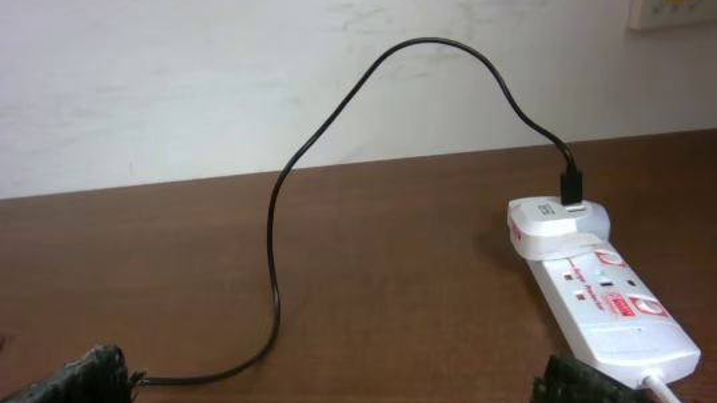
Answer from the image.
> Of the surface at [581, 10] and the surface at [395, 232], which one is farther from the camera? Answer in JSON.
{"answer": "surface at [581, 10]"}
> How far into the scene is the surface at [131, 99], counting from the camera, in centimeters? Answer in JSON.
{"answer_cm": 58.3}
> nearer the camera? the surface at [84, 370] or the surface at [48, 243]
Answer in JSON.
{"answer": "surface at [84, 370]"}
